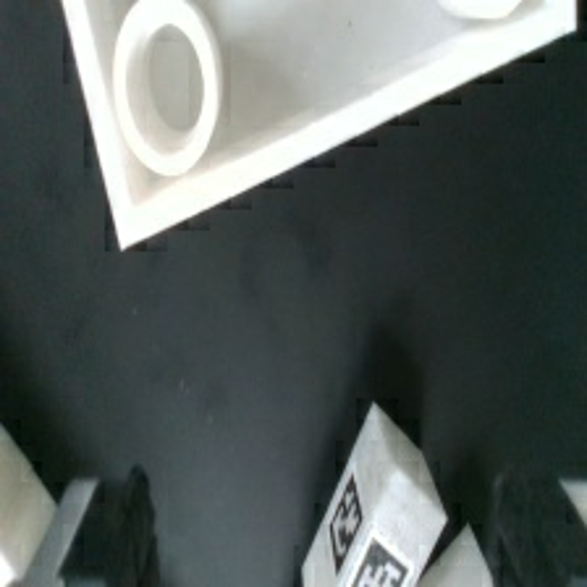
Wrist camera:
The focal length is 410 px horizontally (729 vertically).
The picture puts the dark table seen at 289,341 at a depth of 18.9 centimeters.
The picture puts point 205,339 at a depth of 18.4 centimeters.
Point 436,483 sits 21.1 centimeters from the camera.
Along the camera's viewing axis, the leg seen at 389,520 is 17.5 centimeters out.
